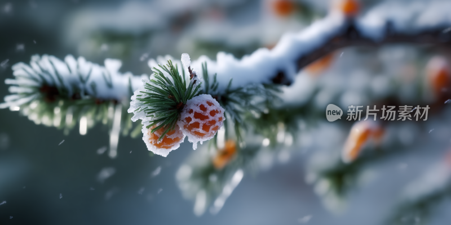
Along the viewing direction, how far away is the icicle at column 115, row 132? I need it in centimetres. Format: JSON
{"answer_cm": 18.1}
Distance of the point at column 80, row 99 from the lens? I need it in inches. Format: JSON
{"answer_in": 6.4}
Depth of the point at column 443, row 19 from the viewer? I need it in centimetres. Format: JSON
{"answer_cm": 21.1}
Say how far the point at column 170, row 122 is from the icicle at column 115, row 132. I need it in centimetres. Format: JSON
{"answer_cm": 6.2}
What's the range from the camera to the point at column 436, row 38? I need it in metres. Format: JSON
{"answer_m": 0.211}
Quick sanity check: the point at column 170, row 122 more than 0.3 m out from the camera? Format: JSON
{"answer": false}
